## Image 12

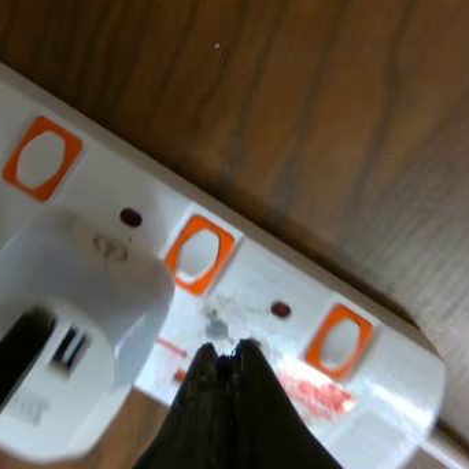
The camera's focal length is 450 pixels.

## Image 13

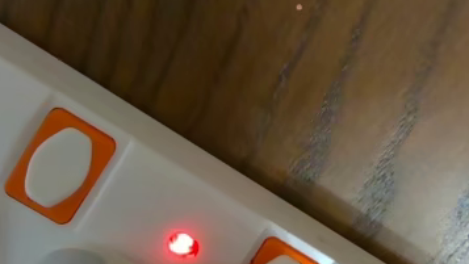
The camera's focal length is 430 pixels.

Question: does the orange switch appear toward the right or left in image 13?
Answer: left

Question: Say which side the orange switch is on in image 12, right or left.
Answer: right

